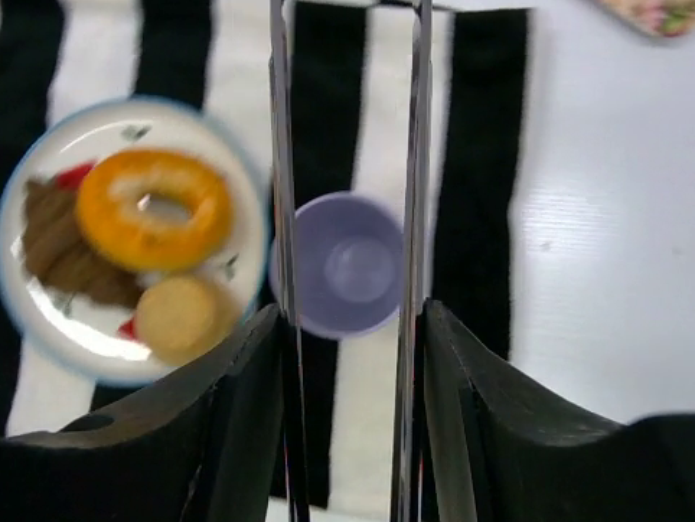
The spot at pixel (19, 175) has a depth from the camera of 42.9 centimeters.
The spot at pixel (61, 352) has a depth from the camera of 42.2 centimeters.
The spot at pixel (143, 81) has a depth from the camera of 43.2 centimeters.
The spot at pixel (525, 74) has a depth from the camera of 38.9 centimeters.
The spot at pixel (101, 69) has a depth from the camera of 43.6 centimeters.
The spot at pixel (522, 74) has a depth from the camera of 38.8 centimeters.
